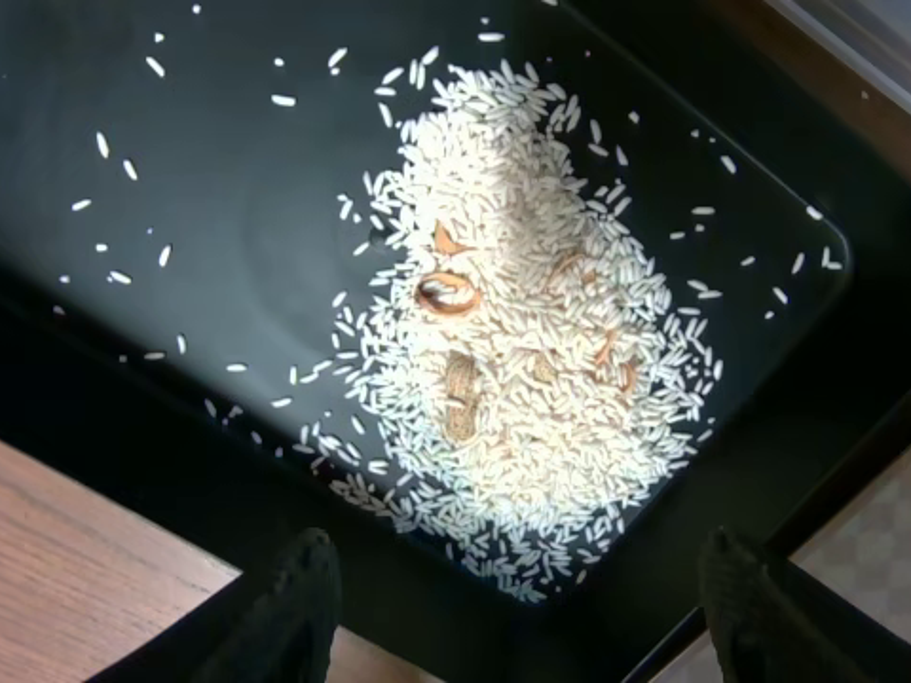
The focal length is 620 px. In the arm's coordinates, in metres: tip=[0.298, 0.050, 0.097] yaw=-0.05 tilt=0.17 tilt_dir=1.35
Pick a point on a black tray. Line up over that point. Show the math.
Black tray: at (2, 158)
Where the gripper would land: (504, 358)
Error right in the image: about -0.145 m
Error up in the image: about 0.058 m
Image right, in the arm's axes = (cos(yaw), sin(yaw)) = (cos(-0.05), sin(-0.05)) = (0.999, -0.050)
Image up, in the arm's axes = (-sin(yaw), cos(yaw)) = (0.050, 0.999)
Move = error right * image right + error up * image up = -0.145 * (0.999, -0.050) + 0.058 * (0.050, 0.999) = (-0.142, 0.065) m
New position = tip + move = (0.298, 0.050) + (-0.142, 0.065) = (0.156, 0.115) m
Length of the move = sqrt((-0.142)^2 + 0.065^2) = 0.156 m
Lined up already (within 0.02 m)? 0.156 >= 0.02, so no
